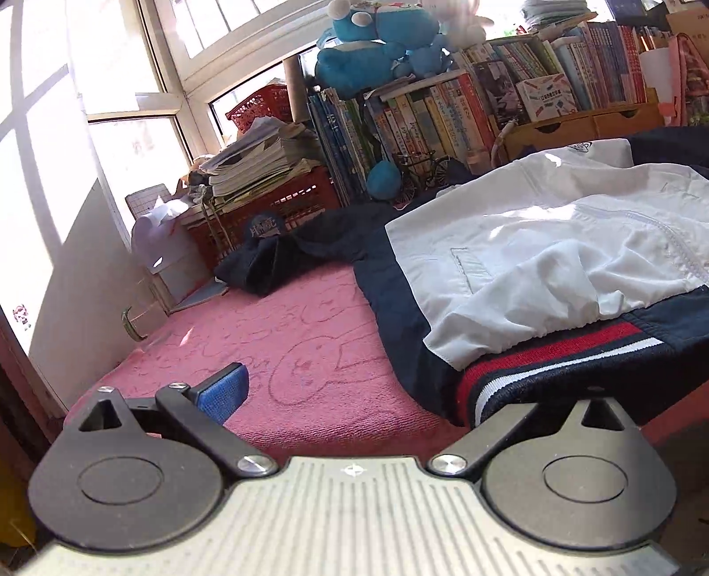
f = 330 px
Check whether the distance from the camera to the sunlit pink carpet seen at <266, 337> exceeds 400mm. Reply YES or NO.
NO
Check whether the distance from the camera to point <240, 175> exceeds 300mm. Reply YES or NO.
YES
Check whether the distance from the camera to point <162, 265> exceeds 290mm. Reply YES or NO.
YES
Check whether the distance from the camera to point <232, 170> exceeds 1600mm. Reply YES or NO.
NO
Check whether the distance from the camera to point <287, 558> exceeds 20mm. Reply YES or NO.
YES
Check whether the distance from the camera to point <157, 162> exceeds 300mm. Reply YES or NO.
YES
